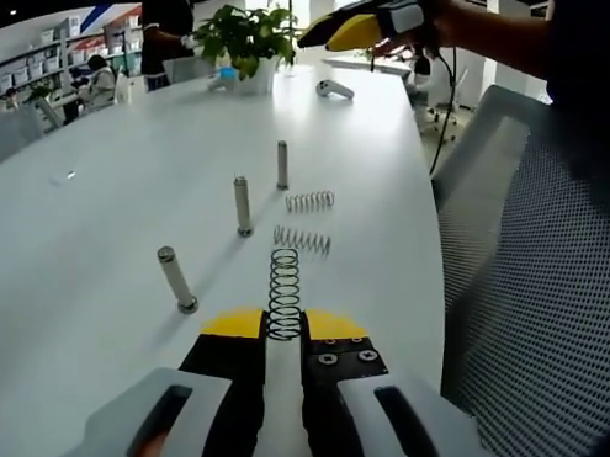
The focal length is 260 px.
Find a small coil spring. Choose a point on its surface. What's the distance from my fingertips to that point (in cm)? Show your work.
Where the fingertips would meet: pixel (296, 312), depth ≈ 11.6 cm
Small coil spring: pixel (287, 238), depth ≈ 24.7 cm
Forward = object depth − fingertip depth = 24.7 − 11.6 = 13.1 cm
Right of the fingertips ≈ -0.5 cm
Down from the fingertips ≈ -1.2 cm
Straight-line distance = √(forward² + right² + down²) = √(13.1² + (-0.5)² + (-1.2)²) = 13.2 cm
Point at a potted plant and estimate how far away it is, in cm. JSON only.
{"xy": [254, 37], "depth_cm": 71.2}
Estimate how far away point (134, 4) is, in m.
3.52
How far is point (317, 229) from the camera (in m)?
0.26
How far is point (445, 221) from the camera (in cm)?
27.0
